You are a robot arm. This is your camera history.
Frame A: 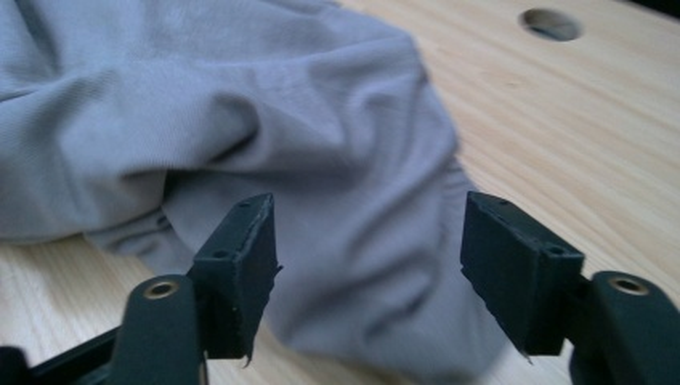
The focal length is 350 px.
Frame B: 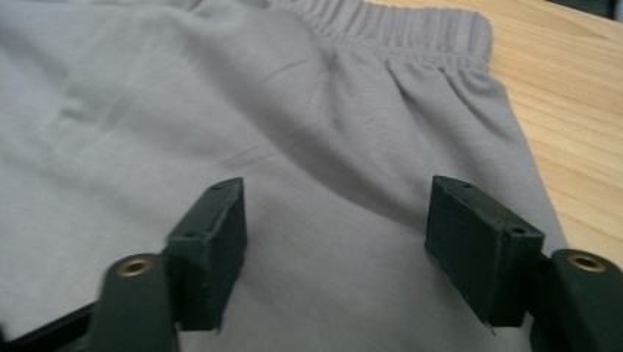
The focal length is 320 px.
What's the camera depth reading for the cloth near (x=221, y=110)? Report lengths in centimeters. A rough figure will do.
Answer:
15 centimetres
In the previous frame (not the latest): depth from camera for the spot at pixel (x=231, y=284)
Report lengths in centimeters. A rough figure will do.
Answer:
7 centimetres
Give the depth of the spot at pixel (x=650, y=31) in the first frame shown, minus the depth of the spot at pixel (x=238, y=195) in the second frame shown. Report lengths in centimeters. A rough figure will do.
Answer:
21 centimetres
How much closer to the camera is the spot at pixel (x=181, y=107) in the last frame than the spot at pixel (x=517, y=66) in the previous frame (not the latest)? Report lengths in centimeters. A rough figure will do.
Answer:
12 centimetres
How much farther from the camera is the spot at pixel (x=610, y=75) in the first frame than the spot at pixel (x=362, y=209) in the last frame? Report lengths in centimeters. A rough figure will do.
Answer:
15 centimetres
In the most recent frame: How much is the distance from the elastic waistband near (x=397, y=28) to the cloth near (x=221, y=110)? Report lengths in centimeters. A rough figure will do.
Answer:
10 centimetres
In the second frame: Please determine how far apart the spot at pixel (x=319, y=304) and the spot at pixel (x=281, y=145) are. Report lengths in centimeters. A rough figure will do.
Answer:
6 centimetres
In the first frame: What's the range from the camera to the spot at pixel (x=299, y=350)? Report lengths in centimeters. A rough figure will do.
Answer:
15 centimetres
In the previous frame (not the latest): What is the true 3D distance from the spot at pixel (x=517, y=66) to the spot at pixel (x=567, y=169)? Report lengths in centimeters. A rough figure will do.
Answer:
10 centimetres
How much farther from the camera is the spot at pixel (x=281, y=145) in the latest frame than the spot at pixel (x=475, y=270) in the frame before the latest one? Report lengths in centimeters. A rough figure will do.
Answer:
4 centimetres
